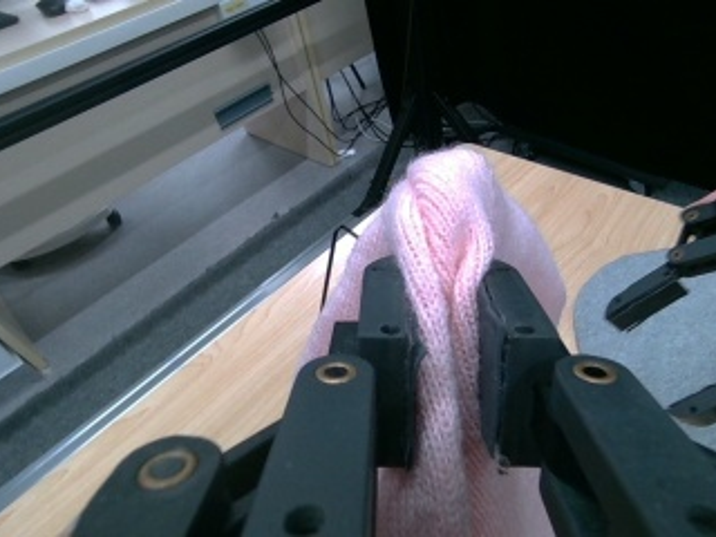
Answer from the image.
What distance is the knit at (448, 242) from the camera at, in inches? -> 3.9
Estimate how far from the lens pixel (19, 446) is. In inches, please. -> 48.5
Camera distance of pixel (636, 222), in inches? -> 22.6
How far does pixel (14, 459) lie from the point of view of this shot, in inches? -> 47.6
